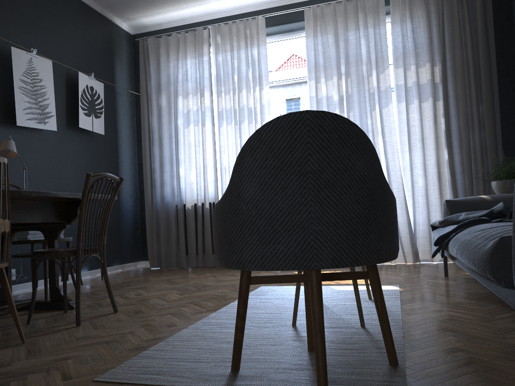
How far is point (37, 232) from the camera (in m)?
3.47
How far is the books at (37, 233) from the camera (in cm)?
347.3
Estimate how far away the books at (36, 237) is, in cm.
346.2
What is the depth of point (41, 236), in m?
3.45
